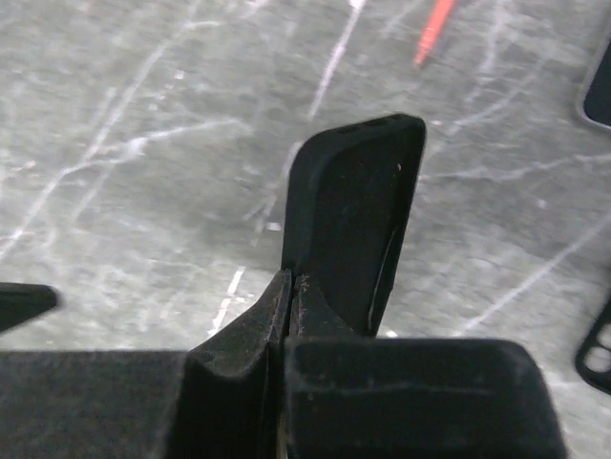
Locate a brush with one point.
no brush in view
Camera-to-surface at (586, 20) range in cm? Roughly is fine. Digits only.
25
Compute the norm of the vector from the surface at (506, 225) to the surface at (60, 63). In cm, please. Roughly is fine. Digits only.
35
